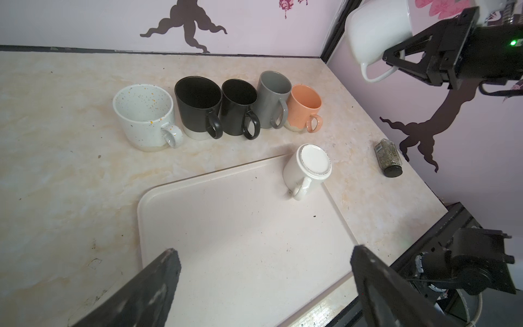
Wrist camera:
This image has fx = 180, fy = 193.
In the end effector's frame, what's the up/down move from the current aim to the white mug seen at (142, 102)?
Up: 1.3 centimeters
50 centimeters forward along the gripper axis — would that still leave it short of the handle seen at (300, 191)?
A. No
B. Yes
A. No
How far in the gripper's pointing direction does the white mug seen at (142, 102) lie beyond the fingertips?
A. 30.7 centimeters
B. 49.8 centimeters
A. 30.7 centimeters
